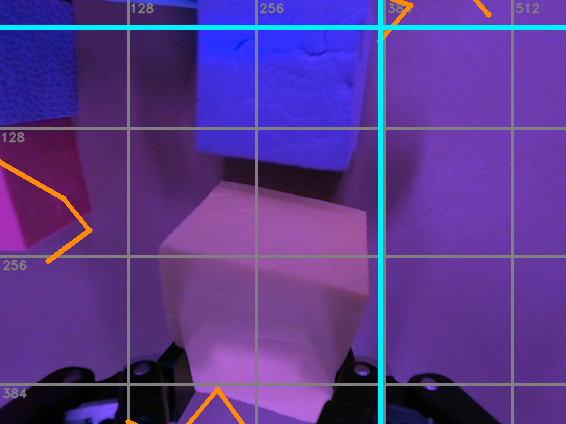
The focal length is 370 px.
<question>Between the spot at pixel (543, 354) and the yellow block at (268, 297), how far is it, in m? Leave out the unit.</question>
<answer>0.176</answer>
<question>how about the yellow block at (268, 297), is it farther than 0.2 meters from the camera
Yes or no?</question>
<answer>No</answer>
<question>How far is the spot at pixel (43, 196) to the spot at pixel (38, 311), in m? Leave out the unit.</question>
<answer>0.134</answer>
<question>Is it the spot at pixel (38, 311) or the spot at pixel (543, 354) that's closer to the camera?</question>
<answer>spot at pixel (543, 354)</answer>
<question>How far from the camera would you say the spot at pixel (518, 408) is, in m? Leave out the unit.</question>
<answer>0.205</answer>
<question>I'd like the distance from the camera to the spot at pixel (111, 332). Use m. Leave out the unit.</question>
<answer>0.265</answer>
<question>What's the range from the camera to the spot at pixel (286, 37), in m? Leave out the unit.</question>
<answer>0.119</answer>
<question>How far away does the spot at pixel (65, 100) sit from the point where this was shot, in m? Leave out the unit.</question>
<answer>0.200</answer>
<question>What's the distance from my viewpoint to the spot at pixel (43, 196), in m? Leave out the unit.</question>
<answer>0.191</answer>
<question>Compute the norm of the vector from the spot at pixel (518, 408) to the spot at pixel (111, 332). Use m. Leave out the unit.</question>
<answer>0.267</answer>
